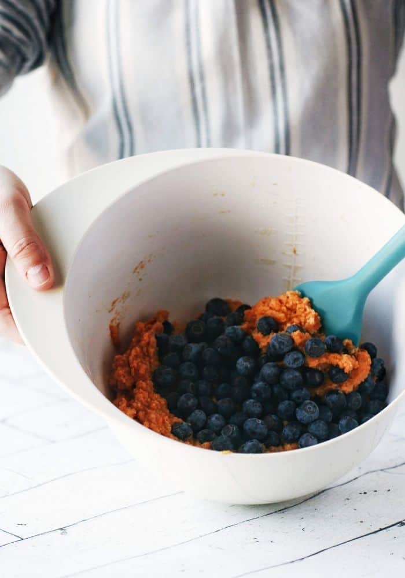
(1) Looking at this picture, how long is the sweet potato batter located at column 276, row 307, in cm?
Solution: About 15.5 cm, I think.
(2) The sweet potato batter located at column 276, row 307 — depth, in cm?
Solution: The sweet potato batter located at column 276, row 307 sits about 58.4 cm away.
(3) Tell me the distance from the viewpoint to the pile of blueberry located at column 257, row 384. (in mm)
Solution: The depth is 561 mm.
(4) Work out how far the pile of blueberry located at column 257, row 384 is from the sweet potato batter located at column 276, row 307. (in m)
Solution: They're about 0.052 m apart.
